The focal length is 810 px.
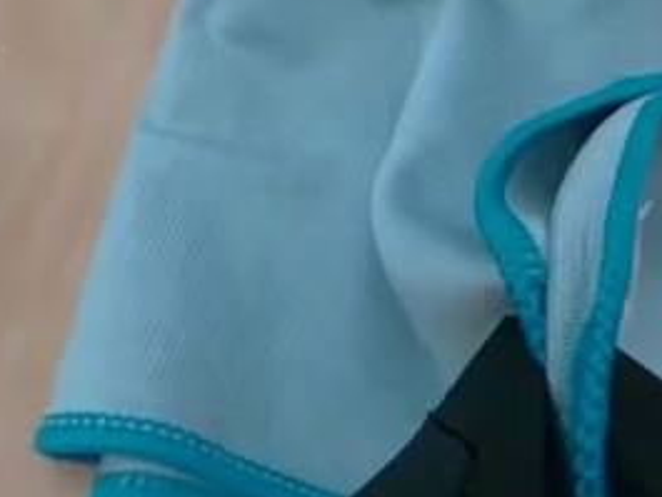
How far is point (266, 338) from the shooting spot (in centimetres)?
16.9

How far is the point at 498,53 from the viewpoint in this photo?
0.634 feet

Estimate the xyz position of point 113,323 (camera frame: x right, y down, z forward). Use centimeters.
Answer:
(-4.0, 1.4, 16.1)

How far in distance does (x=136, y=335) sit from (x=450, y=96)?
0.283 ft

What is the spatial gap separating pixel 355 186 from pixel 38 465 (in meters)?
0.083

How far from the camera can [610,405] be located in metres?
0.075

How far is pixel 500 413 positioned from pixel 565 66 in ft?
0.466

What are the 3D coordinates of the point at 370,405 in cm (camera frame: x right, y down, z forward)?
(0.9, 3.2, 16.9)

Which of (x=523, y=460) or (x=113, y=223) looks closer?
(x=523, y=460)

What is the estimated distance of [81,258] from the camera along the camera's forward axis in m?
0.177

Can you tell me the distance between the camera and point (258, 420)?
0.162m

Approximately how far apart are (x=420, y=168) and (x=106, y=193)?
6.8 centimetres

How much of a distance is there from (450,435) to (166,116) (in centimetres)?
13.0

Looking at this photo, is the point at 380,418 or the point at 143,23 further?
the point at 143,23

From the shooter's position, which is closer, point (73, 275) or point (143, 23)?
point (73, 275)

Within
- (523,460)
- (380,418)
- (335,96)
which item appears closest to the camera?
(523,460)

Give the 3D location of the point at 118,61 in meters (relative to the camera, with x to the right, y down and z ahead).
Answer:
(-0.048, -0.044, 0.197)

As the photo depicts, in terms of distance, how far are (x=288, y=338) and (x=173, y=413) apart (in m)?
0.027

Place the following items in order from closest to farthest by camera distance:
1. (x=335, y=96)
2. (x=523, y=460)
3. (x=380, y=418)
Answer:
(x=523, y=460)
(x=380, y=418)
(x=335, y=96)

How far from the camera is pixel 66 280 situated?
6.87 inches

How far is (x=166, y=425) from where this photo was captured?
0.153 metres

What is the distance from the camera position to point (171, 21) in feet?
0.644

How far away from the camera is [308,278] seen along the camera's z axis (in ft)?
0.577
